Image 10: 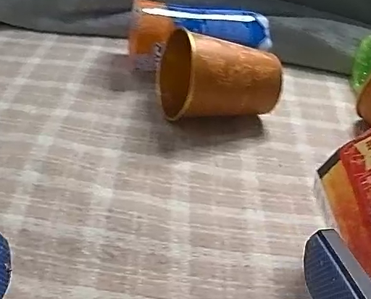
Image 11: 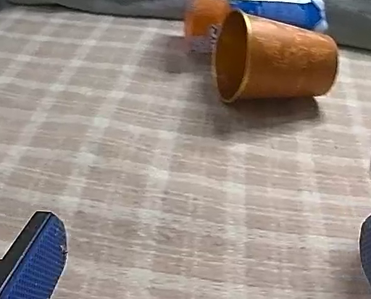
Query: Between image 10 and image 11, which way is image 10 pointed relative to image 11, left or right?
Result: right
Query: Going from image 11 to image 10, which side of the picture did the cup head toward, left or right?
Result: left
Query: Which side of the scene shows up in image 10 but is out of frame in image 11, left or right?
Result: right
